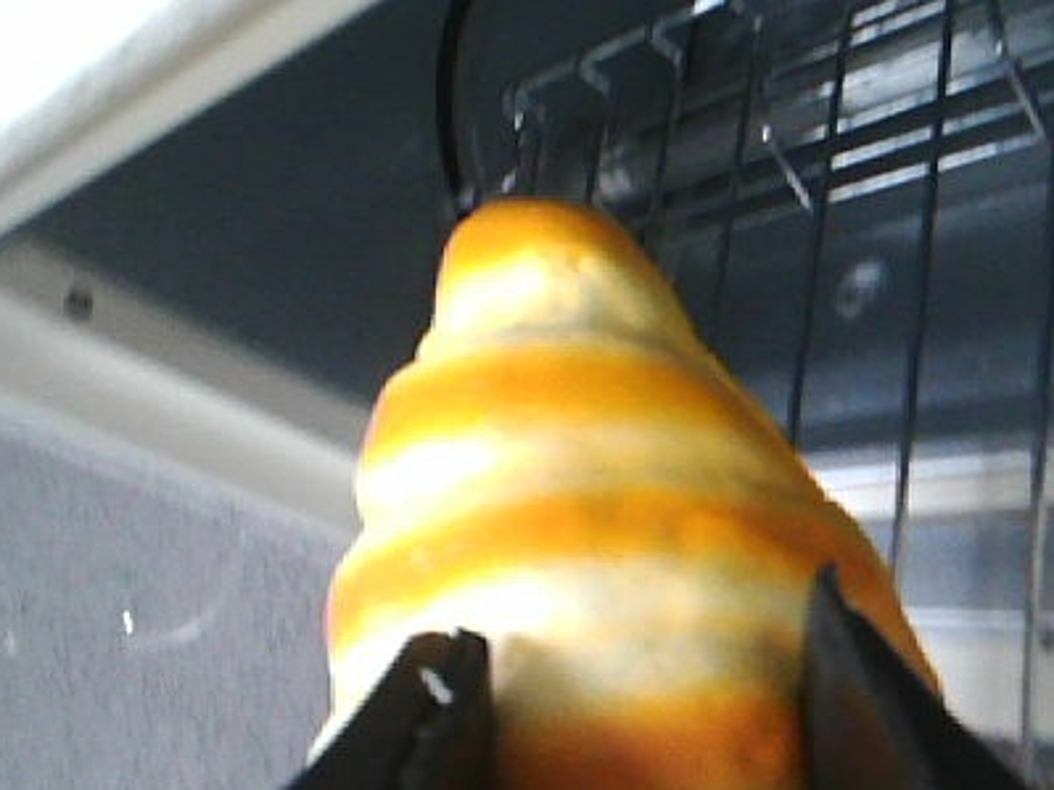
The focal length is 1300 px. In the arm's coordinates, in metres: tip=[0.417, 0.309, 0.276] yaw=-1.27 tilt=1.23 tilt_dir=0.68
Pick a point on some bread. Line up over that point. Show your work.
Bread: at (579, 498)
Where the gripper would land: (648, 725)
Gap right in the picture ≈ 0.011 m (measured parallel to the ground, though from here the point appears left of the landing spot)
Gap up in the picture ≈ 0.010 m
Picture right, in the arm's axes = (cos(yaw), sin(yaw)) = (cos(-1.27), sin(-1.27)) = (0.296, -0.955)
Picture up, in the arm's axes = (-sin(yaw), cos(yaw)) = (0.955, 0.296)
Move = gap right × picture right + gap up × picture up = 0.011 × (0.296, -0.955) + 0.010 × (0.955, 0.296) = (0.013, -0.008) m
Target = tip + move = (0.417, 0.309) + (0.013, -0.008) = (0.430, 0.301) m
Distance to move = √(0.013² + (-0.008)²) = 0.015 m
Lined up before moving (within 0.02 m)? 0.015 < 0.02, so yes
